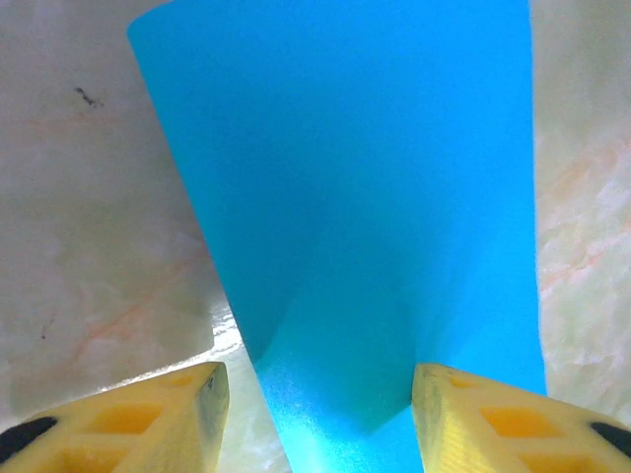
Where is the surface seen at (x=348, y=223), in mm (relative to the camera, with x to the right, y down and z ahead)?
(7, -3, 78)

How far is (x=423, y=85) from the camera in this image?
77mm

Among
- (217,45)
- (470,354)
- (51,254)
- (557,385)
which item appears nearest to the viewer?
(217,45)

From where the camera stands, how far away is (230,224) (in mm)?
73

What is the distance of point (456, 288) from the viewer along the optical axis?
95 millimetres

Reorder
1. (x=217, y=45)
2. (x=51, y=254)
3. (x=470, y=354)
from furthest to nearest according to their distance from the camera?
(x=470, y=354) > (x=51, y=254) > (x=217, y=45)

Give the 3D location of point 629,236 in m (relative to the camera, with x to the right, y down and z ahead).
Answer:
(0.131, 0.000, 0.160)

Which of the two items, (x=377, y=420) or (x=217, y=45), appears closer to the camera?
(x=217, y=45)

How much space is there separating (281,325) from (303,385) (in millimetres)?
17

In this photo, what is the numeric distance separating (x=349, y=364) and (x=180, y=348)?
0.147 feet

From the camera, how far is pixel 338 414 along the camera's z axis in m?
0.09

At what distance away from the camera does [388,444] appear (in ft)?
0.32

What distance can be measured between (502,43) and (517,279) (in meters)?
0.06

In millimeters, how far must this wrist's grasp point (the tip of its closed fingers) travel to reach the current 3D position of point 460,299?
38

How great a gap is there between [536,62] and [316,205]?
0.296 ft

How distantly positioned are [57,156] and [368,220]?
2.54 inches

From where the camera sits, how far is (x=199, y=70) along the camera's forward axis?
6.4cm

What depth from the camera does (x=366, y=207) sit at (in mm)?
79

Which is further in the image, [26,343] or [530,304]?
[530,304]

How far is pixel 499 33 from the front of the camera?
0.08m

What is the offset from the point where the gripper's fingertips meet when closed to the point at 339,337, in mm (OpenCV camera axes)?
(4, -7, -9)

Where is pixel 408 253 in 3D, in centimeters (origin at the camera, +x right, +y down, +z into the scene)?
(2.1, 0.4, 8.6)

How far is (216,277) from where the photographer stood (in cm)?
9.8

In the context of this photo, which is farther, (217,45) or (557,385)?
(557,385)

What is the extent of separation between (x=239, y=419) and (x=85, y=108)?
91 mm

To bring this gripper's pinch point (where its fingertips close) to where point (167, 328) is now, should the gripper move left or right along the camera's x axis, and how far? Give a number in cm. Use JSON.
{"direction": "left", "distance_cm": 3.9}

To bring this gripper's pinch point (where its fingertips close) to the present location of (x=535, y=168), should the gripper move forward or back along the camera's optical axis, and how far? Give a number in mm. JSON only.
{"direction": "forward", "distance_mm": 33}
